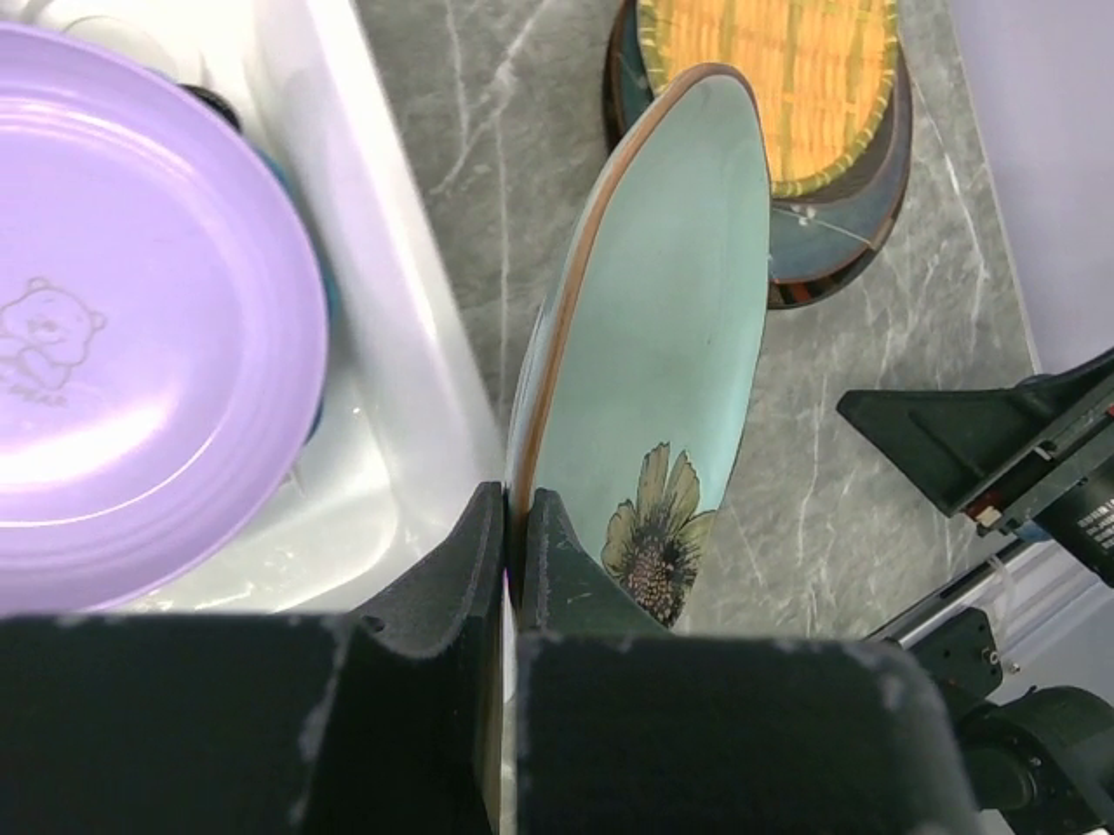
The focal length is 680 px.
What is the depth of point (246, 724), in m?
0.031
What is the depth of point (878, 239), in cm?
43.2
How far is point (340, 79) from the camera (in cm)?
19.9
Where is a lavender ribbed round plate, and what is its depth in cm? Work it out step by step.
Position in the image: (164, 326)
Edges: (163, 80), (163, 581)
Span in the image = 581 - 80 = 501 px
True span ≈ 17.9 cm
Depth = focal length × true span / span in the image = 680 × 17.9 / 501 = 24.3 cm
